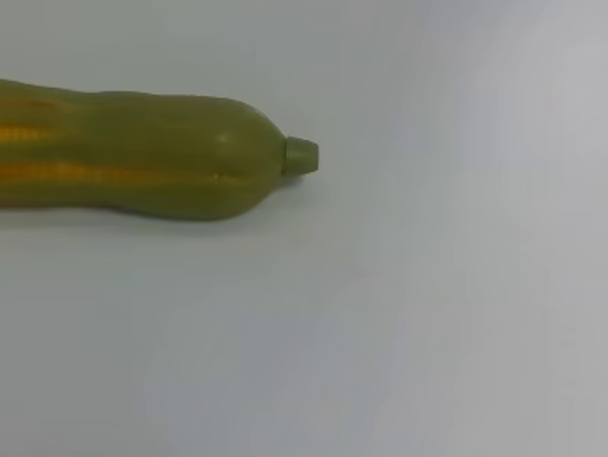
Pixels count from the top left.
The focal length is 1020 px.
How far from the camera would you say the spot at pixel (391, 412) is, in cm? No need to be exact. Tell me briefly.
40 centimetres.
How far from the camera would you say the spot at pixel (265, 90) is, in cm? No need to be exact. Tell me briefly.
48 centimetres.
How far from the camera would you say the spot at pixel (310, 380) is, in cm? No need to be exact. Tell me briefly.
40 centimetres.
How far from the camera would you say the spot at pixel (125, 215) is, in cm? No need to be exact. Tell me briefly.
44 centimetres.
How far from the camera would you say the spot at pixel (91, 164) is, in cm? No need to be exact. Tell me briefly.
42 centimetres.
How far from the camera would you say the spot at pixel (504, 102) is, in cm? No need to be exact. Tell me briefly.
49 centimetres.
the camera and the spot at pixel (224, 204) more than 20 centimetres apart? Yes or no?
yes
Next, the distance between the spot at pixel (504, 102) and the spot at pixel (91, 164). Measure in cm. No need to be exact. Tell me briefly.
Somewhere around 20 centimetres.
